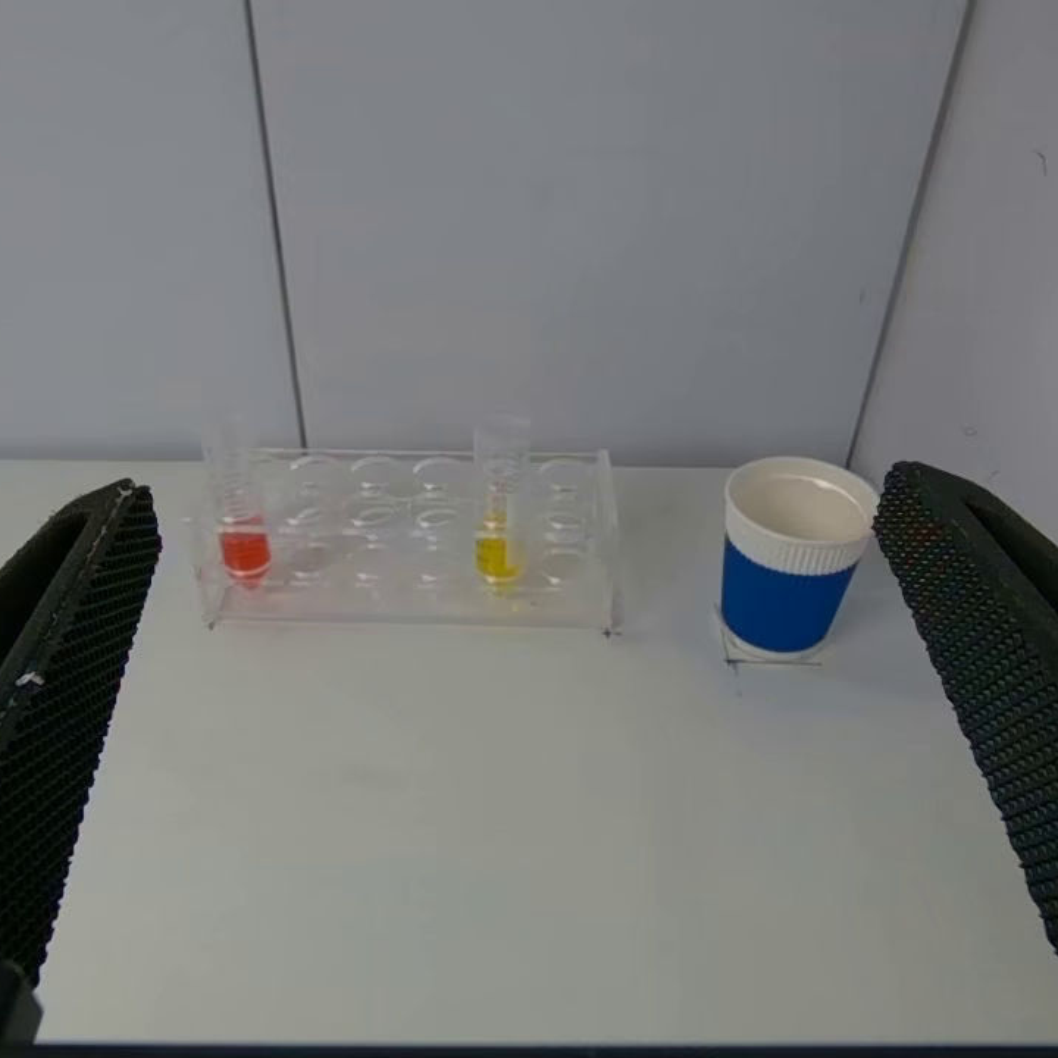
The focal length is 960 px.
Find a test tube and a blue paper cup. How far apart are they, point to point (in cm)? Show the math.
Test tube: at (231, 453), depth ≈ 57.4 cm
Blue paper cup: at (798, 504), depth ≈ 50.6 cm
Gap across the image ≈ 31.7 cm
Depth gap = 57.4 - 50.6 = 6.8 cm
Straight-line distance = sqrt(gap across the image^2 + depth gap^2) = sqrt(31.7^2 + 6.8^2) = 32.4 cm
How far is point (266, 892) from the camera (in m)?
0.419
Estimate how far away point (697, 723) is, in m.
0.489
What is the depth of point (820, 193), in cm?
58.1
